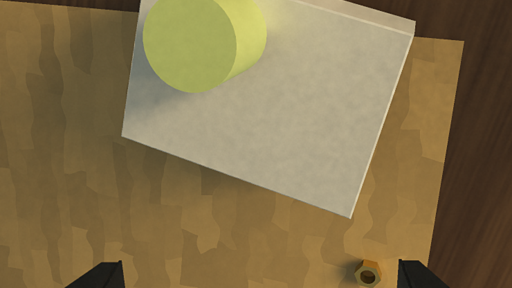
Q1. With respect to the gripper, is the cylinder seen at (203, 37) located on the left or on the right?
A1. Left

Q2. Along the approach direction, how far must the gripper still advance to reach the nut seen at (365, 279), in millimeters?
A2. 111 mm

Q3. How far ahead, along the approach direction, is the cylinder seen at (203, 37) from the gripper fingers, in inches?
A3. 1.6 in

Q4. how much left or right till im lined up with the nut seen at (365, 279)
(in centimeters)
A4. Right by 4.9 cm

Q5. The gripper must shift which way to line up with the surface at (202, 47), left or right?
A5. Left

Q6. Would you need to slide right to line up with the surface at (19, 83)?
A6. Nope

